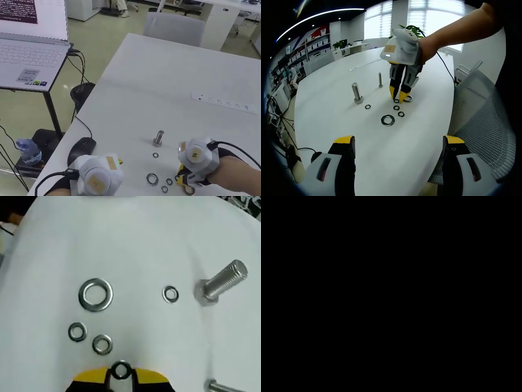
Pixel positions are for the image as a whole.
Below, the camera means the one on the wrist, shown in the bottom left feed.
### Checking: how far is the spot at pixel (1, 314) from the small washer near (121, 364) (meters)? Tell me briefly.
Straight line: 0.164 m.

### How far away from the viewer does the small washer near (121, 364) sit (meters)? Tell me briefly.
0.118 m or so.

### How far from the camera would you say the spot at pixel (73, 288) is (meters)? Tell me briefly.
Estimated at 0.141 m.

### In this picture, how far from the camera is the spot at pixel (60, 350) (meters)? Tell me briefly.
0.116 m.

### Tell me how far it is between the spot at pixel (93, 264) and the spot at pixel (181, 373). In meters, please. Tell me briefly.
Approximately 0.153 m.

